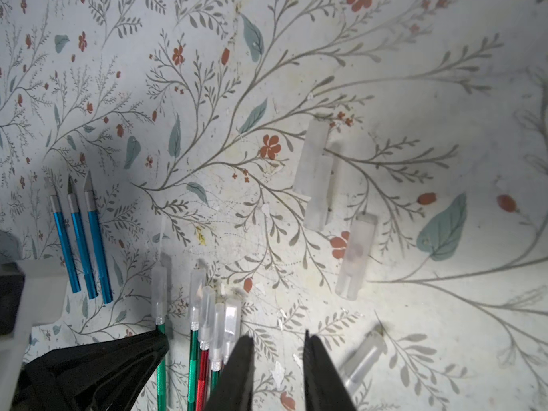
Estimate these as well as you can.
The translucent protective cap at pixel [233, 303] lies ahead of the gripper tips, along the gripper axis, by 8.1 centimetres.
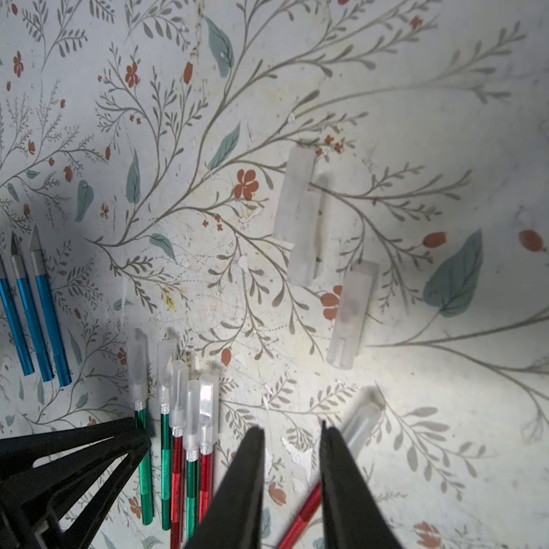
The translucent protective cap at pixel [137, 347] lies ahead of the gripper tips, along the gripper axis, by 11.2 centimetres.
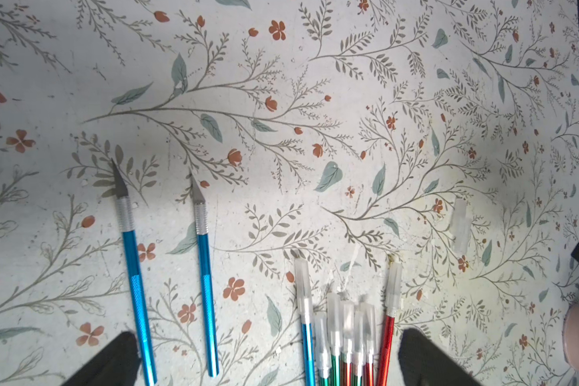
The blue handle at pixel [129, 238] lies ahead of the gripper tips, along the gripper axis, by 7.6 centimetres.
